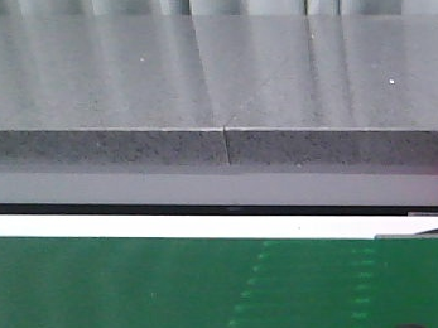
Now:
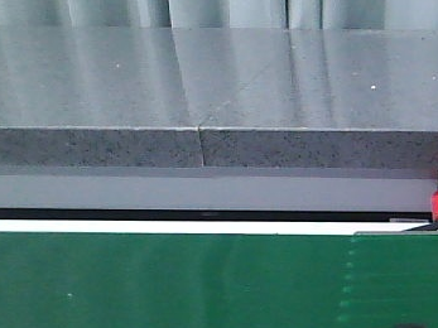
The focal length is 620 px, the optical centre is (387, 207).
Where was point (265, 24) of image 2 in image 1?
[284, 10]
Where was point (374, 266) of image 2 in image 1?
[393, 270]
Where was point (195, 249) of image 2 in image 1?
[224, 251]
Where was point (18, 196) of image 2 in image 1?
[52, 192]
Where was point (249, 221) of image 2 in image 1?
[272, 215]
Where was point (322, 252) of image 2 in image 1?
[344, 255]
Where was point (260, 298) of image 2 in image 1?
[287, 302]
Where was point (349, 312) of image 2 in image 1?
[370, 316]
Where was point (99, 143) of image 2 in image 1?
[128, 142]
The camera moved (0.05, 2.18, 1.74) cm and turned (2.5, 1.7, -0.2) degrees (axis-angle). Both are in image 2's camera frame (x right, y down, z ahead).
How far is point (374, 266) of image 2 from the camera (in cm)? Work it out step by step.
Same point in image 1: (393, 270)
Lens distortion: small
Corrected for the turn = (393, 270) rotated by (-2.5, -1.7, 0.2) degrees = (374, 297)
Shift in y = 297 - 266 = 31 px
Pixels from centre = 297 - 207 = 90 px
Depth = (focal length × move down - pixels from centre × move ahead) / shift = (620 × 2.18 - 90 × 1.74) / 31 = (1351.6 - 156.6) / 31 = 1195 / 31 = 38.5 cm
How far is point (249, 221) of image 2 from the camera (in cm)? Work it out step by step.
Same point in image 1: (272, 215)
Lens distortion: small
Corrected for the turn = (272, 215) rotated by (-2.5, -1.7, 0.2) degrees = (253, 242)
Shift in y = 242 - 221 = 21 px
Pixels from centre = 242 - 207 = 35 px
Depth = (focal length × move down - pixels from centre × move ahead) / shift = (620 × 2.18 - 35 × 1.74) / 21 = (1351.6 - 60.9) / 21 = 1290.7 / 21 = 61.5 cm
